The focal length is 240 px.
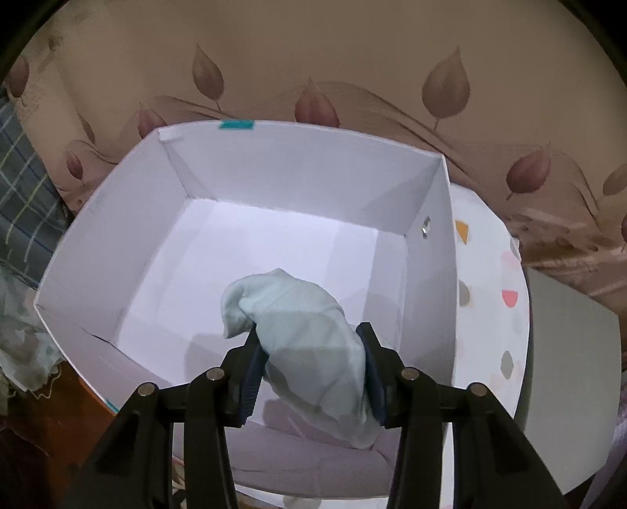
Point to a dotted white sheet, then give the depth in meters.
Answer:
(493, 313), 0.205 meters

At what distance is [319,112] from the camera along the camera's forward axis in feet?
0.839

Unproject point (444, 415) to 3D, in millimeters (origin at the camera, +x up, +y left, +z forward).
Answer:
(-51, -45, 63)

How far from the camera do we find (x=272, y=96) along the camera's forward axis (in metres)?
0.244

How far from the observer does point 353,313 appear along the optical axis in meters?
0.214

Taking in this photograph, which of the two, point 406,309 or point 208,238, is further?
point 208,238

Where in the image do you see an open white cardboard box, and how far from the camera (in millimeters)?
(431, 274), 160 millimeters

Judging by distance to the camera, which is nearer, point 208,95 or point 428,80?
point 428,80

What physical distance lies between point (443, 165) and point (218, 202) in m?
0.251

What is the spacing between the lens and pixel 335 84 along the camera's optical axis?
0.214m

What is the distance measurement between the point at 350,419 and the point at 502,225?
320 mm

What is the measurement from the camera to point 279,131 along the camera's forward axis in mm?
184

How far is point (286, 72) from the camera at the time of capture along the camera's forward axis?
209mm

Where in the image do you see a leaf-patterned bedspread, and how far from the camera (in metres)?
[352,70], 0.192 metres

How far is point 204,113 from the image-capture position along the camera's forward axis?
0.931 feet

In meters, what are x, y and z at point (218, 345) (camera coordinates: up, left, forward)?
(-0.071, 0.084, 0.199)

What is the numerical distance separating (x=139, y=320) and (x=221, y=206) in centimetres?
16.6

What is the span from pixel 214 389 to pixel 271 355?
34 millimetres

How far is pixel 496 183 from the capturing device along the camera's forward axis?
9.91 inches
